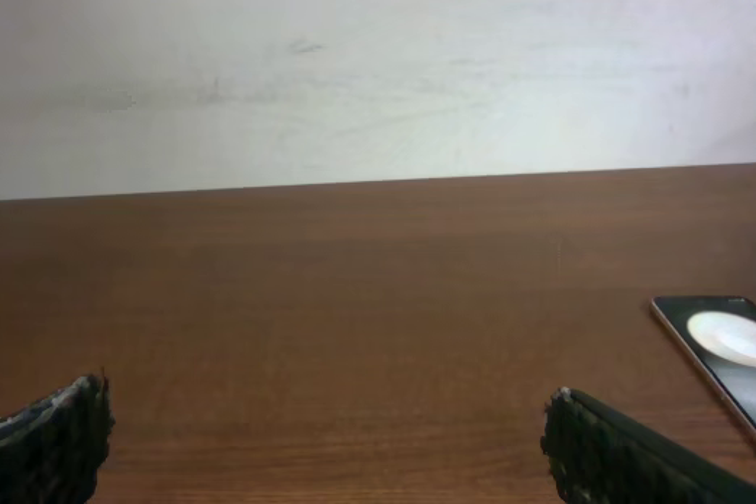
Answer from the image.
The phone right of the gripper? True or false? True
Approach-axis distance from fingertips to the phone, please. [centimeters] ~18.5 cm
